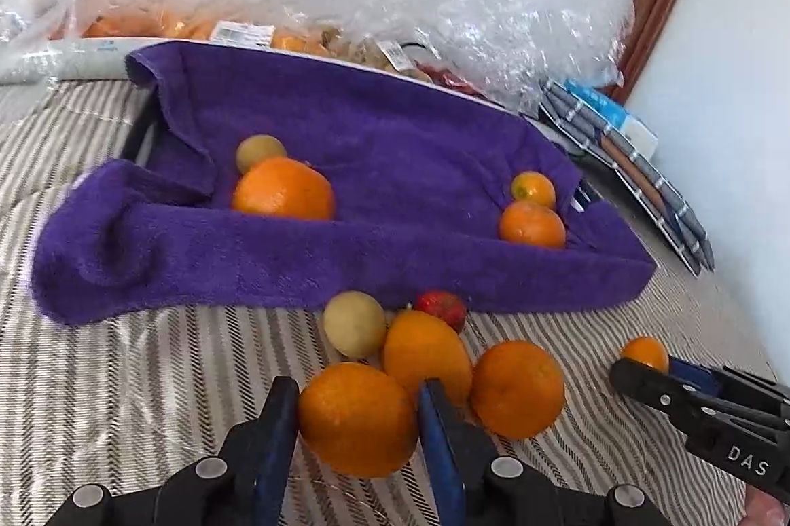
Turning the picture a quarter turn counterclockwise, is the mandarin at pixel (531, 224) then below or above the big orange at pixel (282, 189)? above
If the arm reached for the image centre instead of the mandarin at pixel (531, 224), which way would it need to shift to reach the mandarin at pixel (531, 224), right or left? right
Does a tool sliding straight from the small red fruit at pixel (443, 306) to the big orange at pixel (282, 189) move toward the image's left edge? yes
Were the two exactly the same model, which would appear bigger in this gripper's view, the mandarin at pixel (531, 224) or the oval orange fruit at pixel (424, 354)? the oval orange fruit
